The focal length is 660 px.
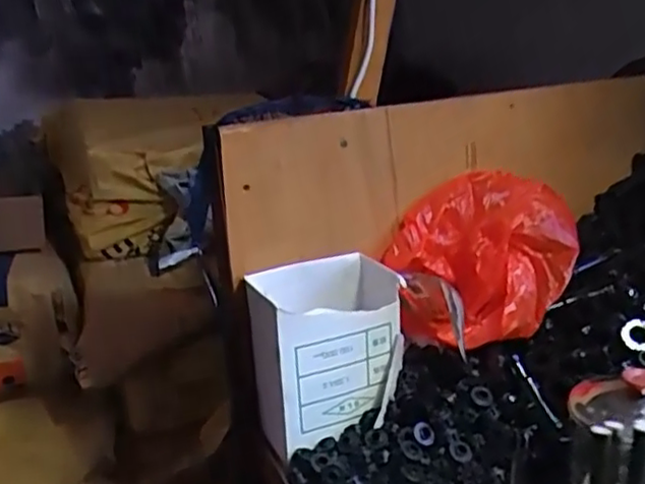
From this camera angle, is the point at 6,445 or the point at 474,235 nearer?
the point at 474,235

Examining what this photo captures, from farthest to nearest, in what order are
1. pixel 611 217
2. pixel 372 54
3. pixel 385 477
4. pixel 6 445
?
pixel 6 445, pixel 611 217, pixel 372 54, pixel 385 477

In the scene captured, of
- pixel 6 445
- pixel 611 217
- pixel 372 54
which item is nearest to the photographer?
pixel 372 54

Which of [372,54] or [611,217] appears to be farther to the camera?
[611,217]

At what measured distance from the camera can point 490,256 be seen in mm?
617

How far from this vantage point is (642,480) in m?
0.107

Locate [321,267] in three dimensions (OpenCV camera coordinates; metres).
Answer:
(0.000, 0.025, 0.626)

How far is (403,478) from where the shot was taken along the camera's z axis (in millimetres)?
515

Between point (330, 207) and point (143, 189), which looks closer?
point (330, 207)

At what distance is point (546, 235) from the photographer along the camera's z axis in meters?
0.608

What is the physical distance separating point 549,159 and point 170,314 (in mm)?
588

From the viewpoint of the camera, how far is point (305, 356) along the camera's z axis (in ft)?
1.796

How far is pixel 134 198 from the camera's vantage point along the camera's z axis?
1.023 m

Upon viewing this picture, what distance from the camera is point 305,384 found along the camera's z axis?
0.555 metres

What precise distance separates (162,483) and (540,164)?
784mm

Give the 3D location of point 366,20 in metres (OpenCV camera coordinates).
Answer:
(0.040, -0.199, 0.597)

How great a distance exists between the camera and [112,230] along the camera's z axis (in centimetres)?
104.2

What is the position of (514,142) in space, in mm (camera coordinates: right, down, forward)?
(207, -107, 716)

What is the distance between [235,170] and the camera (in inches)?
21.64

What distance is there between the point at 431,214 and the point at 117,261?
1.962ft

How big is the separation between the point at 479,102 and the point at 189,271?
54.8cm

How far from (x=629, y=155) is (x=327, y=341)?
45.2 cm

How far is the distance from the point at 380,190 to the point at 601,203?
27.7 cm
